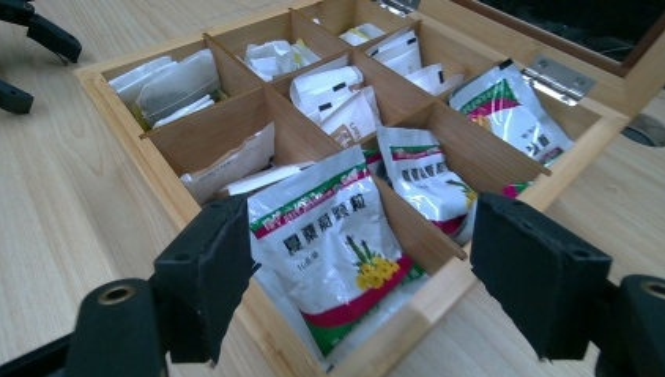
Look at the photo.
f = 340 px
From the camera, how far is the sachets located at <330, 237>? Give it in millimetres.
147 mm

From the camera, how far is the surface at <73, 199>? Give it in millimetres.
231 mm

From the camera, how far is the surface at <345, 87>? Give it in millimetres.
218 mm

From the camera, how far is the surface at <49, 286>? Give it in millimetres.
194 mm

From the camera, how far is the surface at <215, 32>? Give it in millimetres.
232 mm

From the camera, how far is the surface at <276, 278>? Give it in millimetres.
136 mm

